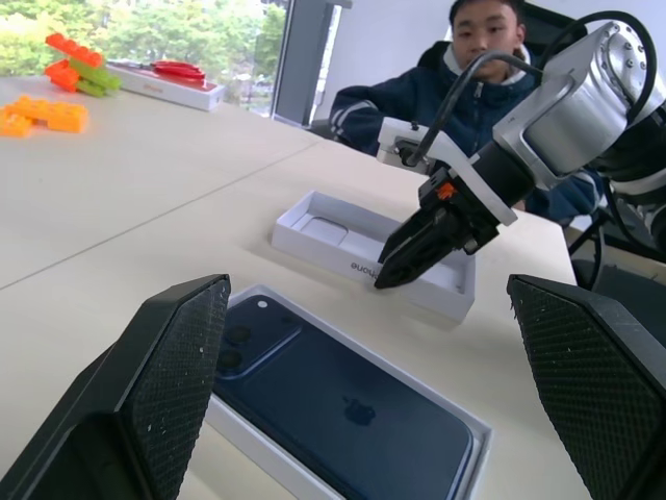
Between the point at (151, 384) and the point at (35, 104), which is nearer the lens?
Answer:
the point at (151, 384)
Estimate the camera's range to the point at (622, 335). In centimeters, please. Roughly is fine.
Answer:
7 cm
How far is the point at (300, 204) to the point at (130, 92) (centimeters)? Roughly is fine.
Answer:
42 cm
what depth is the point at (300, 204) at
In centimeters, please. Roughly is fine.
Answer:
40 cm
